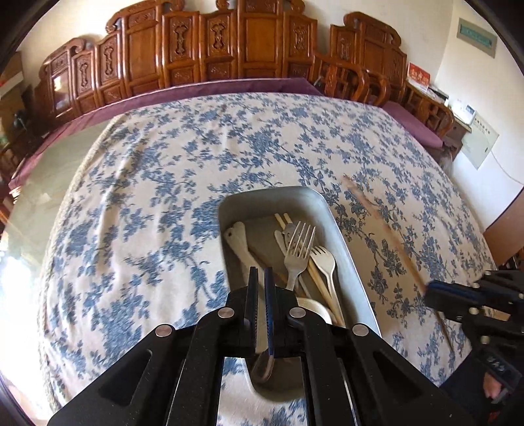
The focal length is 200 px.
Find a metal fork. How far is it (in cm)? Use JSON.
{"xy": [297, 255], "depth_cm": 23.0}
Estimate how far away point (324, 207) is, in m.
0.224
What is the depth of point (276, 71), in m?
0.966
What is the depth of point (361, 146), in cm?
40.1
